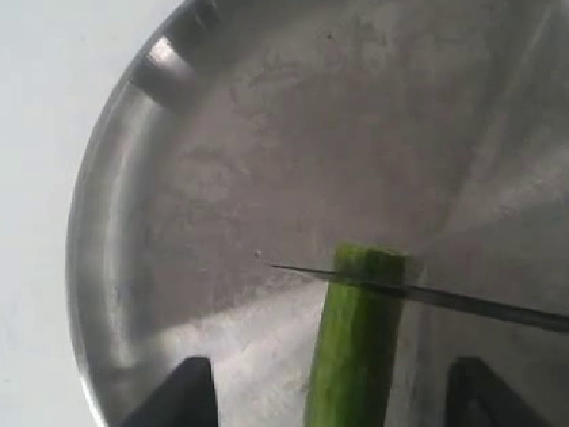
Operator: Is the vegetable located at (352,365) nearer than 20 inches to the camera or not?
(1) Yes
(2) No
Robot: 1
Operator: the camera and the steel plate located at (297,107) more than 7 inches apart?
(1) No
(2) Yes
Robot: 2
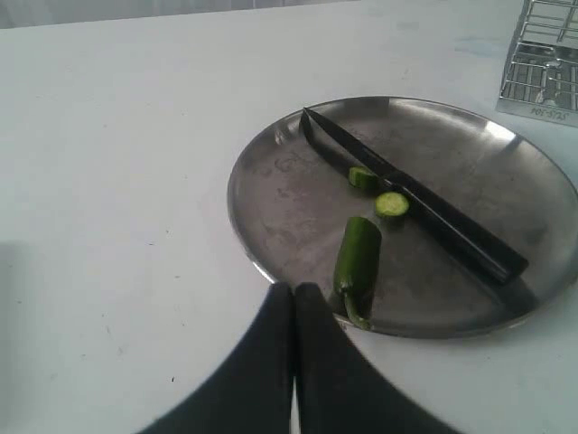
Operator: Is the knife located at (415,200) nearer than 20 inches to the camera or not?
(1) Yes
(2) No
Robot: 1
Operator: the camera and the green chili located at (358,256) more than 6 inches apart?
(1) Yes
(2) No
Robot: 1
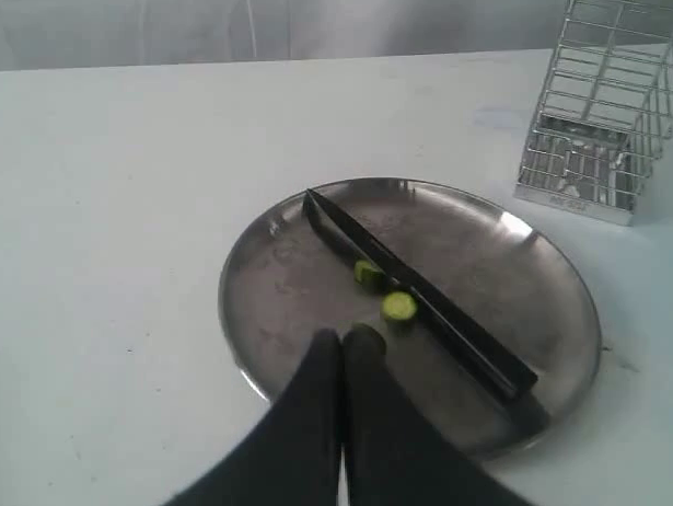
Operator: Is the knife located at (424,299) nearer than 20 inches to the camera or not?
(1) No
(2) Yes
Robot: 2
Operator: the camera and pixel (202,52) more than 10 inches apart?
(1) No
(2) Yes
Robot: 2
